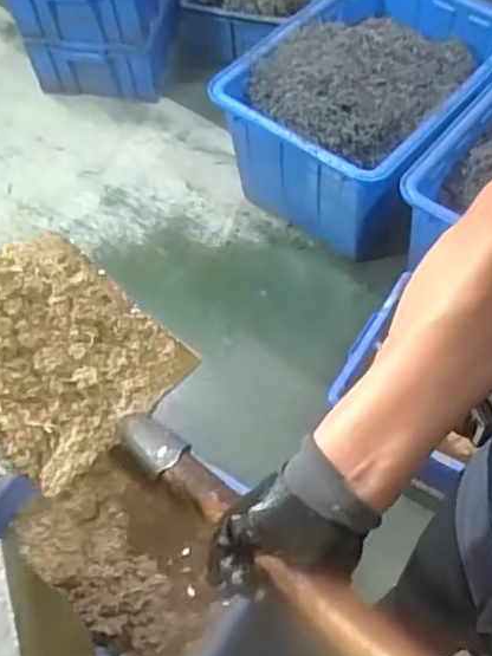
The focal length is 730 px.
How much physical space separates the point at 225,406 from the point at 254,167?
23.32 inches

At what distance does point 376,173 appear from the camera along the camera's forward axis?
57.02 inches

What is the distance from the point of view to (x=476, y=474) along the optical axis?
0.566 metres

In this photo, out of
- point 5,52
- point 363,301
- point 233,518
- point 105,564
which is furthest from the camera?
point 5,52

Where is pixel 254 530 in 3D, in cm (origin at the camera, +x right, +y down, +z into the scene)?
(0.7, 13.5, 49.7)

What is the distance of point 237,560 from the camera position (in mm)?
516

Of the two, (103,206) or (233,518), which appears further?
(103,206)

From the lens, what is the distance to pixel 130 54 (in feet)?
6.287

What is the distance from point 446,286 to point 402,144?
42.77 inches

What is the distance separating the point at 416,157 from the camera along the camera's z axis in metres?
1.455

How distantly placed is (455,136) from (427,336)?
1.150 meters

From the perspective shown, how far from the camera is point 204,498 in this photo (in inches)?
22.90

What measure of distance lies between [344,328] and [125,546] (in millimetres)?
630

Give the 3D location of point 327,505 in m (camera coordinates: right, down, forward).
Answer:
(0.052, 0.113, 0.469)

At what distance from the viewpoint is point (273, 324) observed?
5.334 feet

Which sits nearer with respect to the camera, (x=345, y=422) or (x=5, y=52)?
(x=345, y=422)

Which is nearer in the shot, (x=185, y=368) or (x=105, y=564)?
(x=185, y=368)

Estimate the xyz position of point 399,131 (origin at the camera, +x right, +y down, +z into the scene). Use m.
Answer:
(0.317, -0.407, 1.487)

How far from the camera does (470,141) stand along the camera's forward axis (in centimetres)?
148.8

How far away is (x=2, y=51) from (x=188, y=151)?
26.55 inches

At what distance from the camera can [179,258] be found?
1718mm

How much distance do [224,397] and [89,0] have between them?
3.371 ft

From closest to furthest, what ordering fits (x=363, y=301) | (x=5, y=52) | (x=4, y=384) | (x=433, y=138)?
(x=4, y=384)
(x=433, y=138)
(x=363, y=301)
(x=5, y=52)
